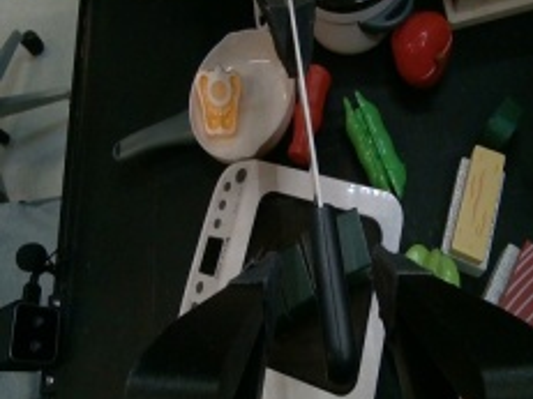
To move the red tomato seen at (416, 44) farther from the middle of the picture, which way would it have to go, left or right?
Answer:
right
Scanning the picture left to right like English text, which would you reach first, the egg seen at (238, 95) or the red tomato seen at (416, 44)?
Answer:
the egg
